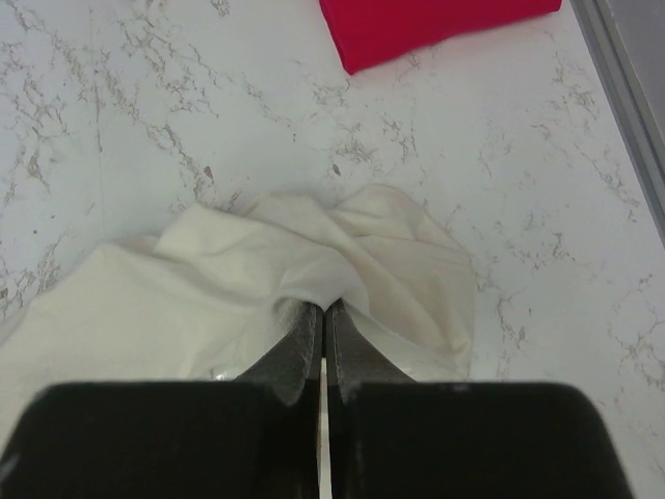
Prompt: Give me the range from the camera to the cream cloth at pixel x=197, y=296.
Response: Somewhere near 337 mm.

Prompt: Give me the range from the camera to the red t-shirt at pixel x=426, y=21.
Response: Somewhere near 396 mm.

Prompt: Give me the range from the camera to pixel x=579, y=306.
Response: Somewhere near 357 mm.

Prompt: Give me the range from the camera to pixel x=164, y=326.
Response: Somewhere near 346 mm.

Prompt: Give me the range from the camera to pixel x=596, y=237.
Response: Somewhere near 369 mm.

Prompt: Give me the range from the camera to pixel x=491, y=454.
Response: Somewhere near 30 mm.

